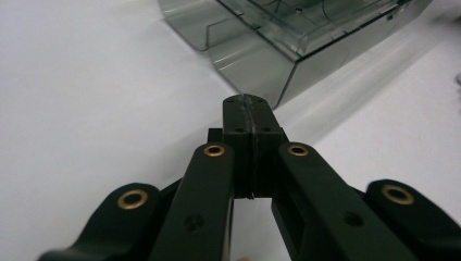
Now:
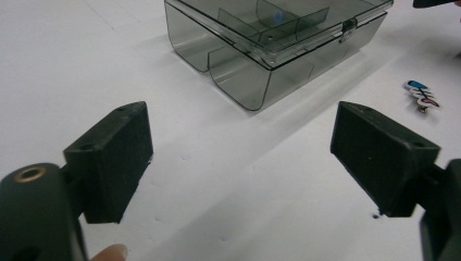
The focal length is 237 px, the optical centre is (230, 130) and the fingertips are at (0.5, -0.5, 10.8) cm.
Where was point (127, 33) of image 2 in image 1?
out of view
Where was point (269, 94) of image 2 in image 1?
[289, 90]
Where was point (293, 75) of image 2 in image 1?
[321, 65]
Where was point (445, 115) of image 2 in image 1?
out of view
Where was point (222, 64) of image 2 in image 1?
[224, 42]
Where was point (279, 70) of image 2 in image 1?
[308, 60]
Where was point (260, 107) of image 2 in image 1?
[276, 105]
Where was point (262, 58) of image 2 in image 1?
[275, 36]
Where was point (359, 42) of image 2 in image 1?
[407, 19]
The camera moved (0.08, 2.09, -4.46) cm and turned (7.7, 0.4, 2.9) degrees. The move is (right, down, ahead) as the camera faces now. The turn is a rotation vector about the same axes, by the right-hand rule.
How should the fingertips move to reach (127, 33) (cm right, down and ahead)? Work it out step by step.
In image 1: out of view, so can't triangulate
Depth: about 24.3 cm
Right of the camera: about -10.7 cm
Down from the camera: about -10.1 cm
Offset = (right, down, depth) - fingertips = (-10.7, -10.1, 24.3) - (0.5, -0.5, 10.8) = (-11.2, -9.6, 13.5) cm
Between the fingers? no
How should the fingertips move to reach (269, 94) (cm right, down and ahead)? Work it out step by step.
In image 1: (289, 90)
Lens distortion: small
With the camera's turn undone = (289, 90) rotated by (-7.7, -0.4, -2.9) degrees = (285, 119)
Shift in y = 119 - 94 = 25 px
Pixels from centre = 119 - 130 = -11 px
Depth = (focal length * move down - pixels from centre * move ahead) / shift = (237 * 2.09 - (-11) * (-4.46)) / 25 = (495.33 - 49.06) / 25 = 446.27 / 25 = 17.9 cm
Right of the camera = (x - centre x) * depth / focal length = (269 - 230) * 17.9 / 237 = 2.9 cm
Down from the camera = (y - centre y) * depth / focal length = (94 - 130) * 17.9 / 237 = -2.7 cm
Offset = (right, down, depth) - fingertips = (2.9, -2.7, 17.9) - (0.5, -0.5, 10.8) = (2.4, -2.2, 7.1) cm
Between the fingers? no
